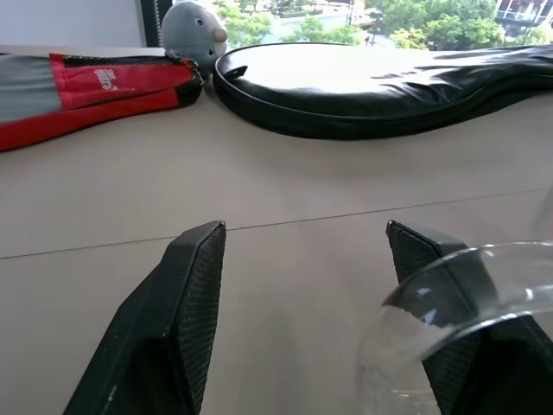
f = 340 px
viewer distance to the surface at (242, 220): 7.4 inches
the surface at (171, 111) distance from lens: 11.9 inches
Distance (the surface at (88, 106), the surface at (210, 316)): 9.9 inches
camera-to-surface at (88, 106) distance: 10.4 inches
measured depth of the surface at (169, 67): 12.7 inches
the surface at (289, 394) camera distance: 4.1 inches
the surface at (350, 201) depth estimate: 8.4 inches
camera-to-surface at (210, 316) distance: 3.0 inches
